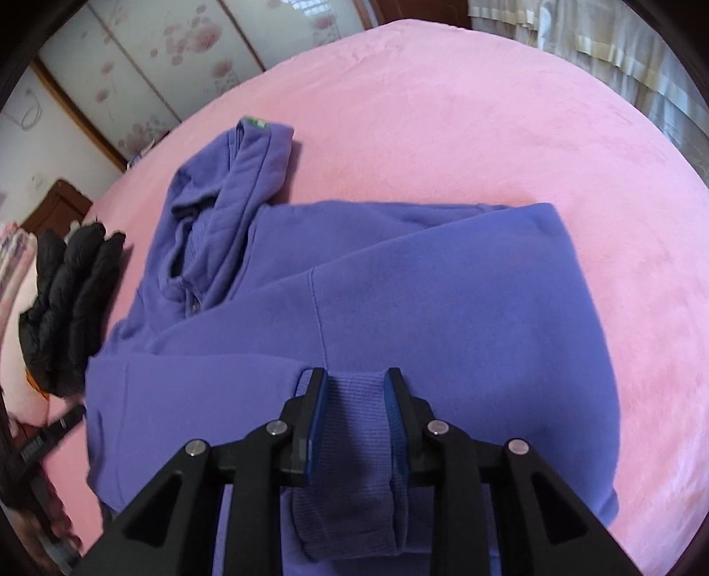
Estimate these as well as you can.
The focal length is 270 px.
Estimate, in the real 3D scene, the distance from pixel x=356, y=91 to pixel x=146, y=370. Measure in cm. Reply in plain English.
Somewhere around 42.5 cm.
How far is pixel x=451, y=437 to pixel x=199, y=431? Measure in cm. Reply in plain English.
13.6 cm or so.
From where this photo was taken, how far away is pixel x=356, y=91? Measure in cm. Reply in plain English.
30.7 cm or so.
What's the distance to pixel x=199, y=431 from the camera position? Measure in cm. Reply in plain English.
I'd estimate 12.5 cm.
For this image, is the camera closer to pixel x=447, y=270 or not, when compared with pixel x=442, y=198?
yes
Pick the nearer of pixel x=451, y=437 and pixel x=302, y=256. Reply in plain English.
I'd say pixel x=451, y=437.
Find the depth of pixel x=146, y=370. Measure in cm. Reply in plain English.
Looks like 16.1 cm.
